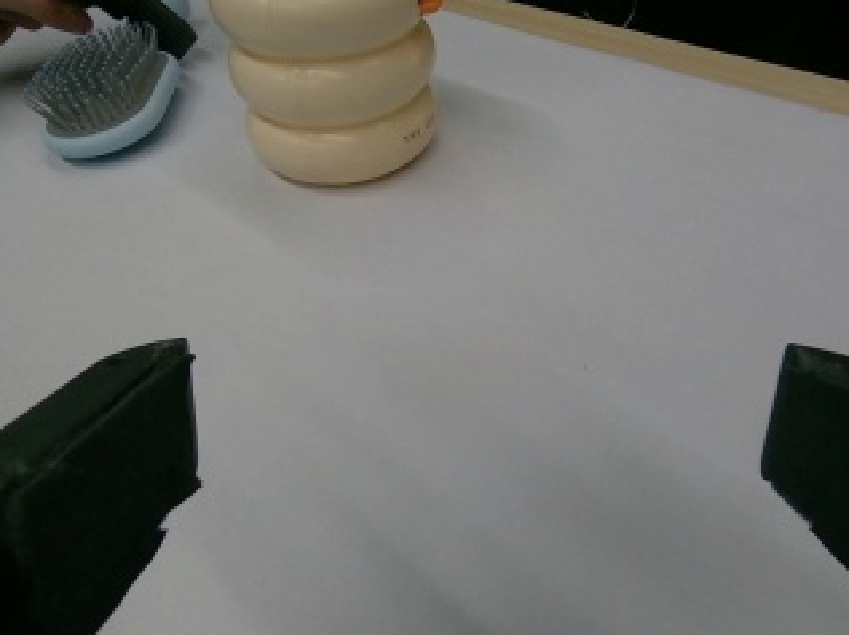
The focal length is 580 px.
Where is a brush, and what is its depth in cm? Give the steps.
Location: (103, 87)
Opposite edges: (46, 120), (173, 57)
Size in pixels = √((173 − 46)² + (120 − 57)²) = 142 px
True size ≈ 8.5 cm
Depth = focal length × true size / size in pixels = 580 × 8.5 / 142 = 34.7 cm
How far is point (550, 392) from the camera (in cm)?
20.4
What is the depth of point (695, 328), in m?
0.219
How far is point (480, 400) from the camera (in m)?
0.204
